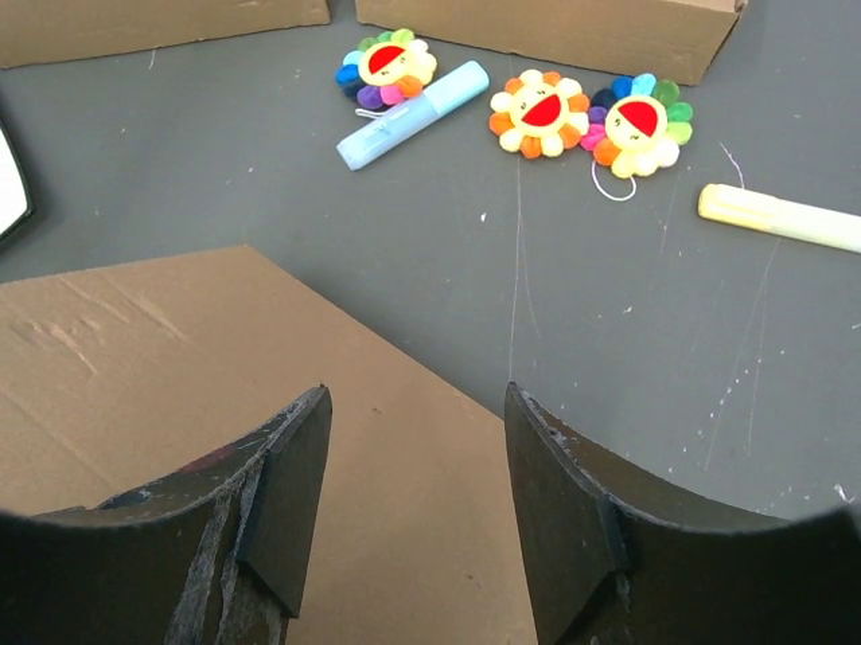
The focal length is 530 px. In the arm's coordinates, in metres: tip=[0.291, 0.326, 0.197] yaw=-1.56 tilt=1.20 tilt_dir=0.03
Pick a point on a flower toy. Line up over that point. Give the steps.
Flower toy: at (390, 67)
Going straight down, the gripper lands at: (434, 455)
Gap right in the image ≈ -0.029 m
Gap up in the image ≈ 0.263 m
Image right, in the arm's axes = (cos(yaw), sin(yaw)) = (cos(-1.56), sin(-1.56)) = (0.011, -1.000)
Image up, in the arm's axes = (-sin(yaw), cos(yaw)) = (1.000, 0.011)
Move = gap right × image right + gap up × image up = -0.029 × (0.011, -1.000) + 0.263 × (1.000, 0.011) = (0.263, 0.032) m
New position = tip + move = (0.291, 0.326) + (0.263, 0.032) = (0.554, 0.358) m
Length of the move = √(0.263² + 0.032²) = 0.265 m
Lined up before moving (within 0.02 m)? 0.265 ≥ 0.02, so no
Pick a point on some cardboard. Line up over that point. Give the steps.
Cardboard: at (670, 39)
Going straight down, the gripper lands at: (434, 455)
Gap right in the image ≈ 0.160 m
Gap up in the image ≈ 0.265 m
Image right, in the arm's axes = (cos(yaw), sin(yaw)) = (cos(-1.56), sin(-1.56)) = (0.011, -1.000)
Image up, in the arm's axes = (-sin(yaw), cos(yaw)) = (1.000, 0.011)
Move = gap right × image right + gap up × image up = 0.160 × (0.011, -1.000) + 0.265 × (1.000, 0.011) = (0.267, -0.157) m
New position = tip + move = (0.291, 0.326) + (0.267, -0.157) = (0.558, 0.169) m
Length of the move = √(0.267² + (-0.157)²) = 0.310 m
Lined up before moving (within 0.02 m)? 0.310 ≥ 0.02, so no
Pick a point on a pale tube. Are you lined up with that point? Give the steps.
Pale tube: at (728, 204)
Going straight down, the gripper lands at: (434, 455)
Gap right in the image ≈ 0.193 m
Gap up in the image ≈ 0.156 m
Image right, in the arm's axes = (cos(yaw), sin(yaw)) = (cos(-1.56), sin(-1.56)) = (0.011, -1.000)
Image up, in the arm's axes = (-sin(yaw), cos(yaw)) = (1.000, 0.011)
Move = gap right × image right + gap up × image up = 0.193 × (0.011, -1.000) + 0.156 × (1.000, 0.011) = (0.158, -0.191) m
New position = tip + move = (0.291, 0.326) + (0.158, -0.191) = (0.449, 0.135) m
Length of the move = √(0.158² + (-0.191)²) = 0.248 m
Lined up (within 0.02 m)? 0.248 ≥ 0.02, so no
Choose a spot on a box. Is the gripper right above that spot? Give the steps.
Box: at (41, 30)
Going straight down, the gripper lands at: (434, 455)
Gap right in the image ≈ -0.281 m
Gap up in the image ≈ 0.295 m
Image right, in the arm's axes = (cos(yaw), sin(yaw)) = (cos(-1.56), sin(-1.56)) = (0.011, -1.000)
Image up, in the arm's axes = (-sin(yaw), cos(yaw)) = (1.000, 0.011)
Move = gap right × image right + gap up × image up = -0.281 × (0.011, -1.000) + 0.295 × (1.000, 0.011) = (0.292, 0.284) m
New position = tip + move = (0.291, 0.326) + (0.292, 0.284) = (0.583, 0.610) m
Length of the move = √(0.292² + 0.284²) = 0.407 m
Lined up (within 0.02 m)? 0.407 ≥ 0.02, so no
